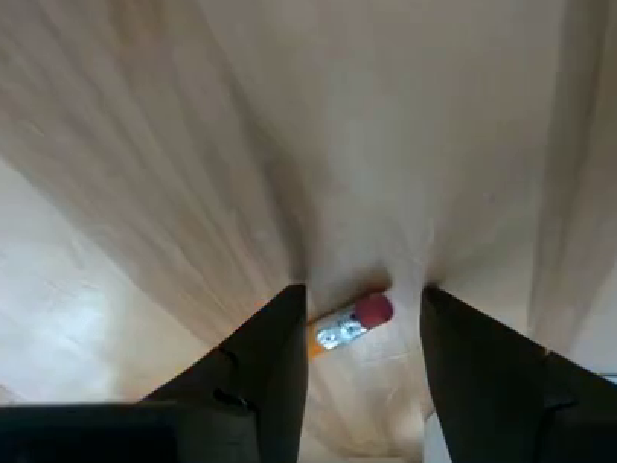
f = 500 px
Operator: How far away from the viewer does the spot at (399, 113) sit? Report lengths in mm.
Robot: 72mm.
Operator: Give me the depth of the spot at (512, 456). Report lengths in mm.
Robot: 65mm.
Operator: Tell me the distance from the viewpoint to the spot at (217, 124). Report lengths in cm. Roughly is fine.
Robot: 8cm.
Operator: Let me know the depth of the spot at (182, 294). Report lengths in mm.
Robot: 119mm.
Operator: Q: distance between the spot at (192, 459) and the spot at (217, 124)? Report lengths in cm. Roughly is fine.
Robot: 5cm.
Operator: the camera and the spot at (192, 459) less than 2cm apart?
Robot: No.
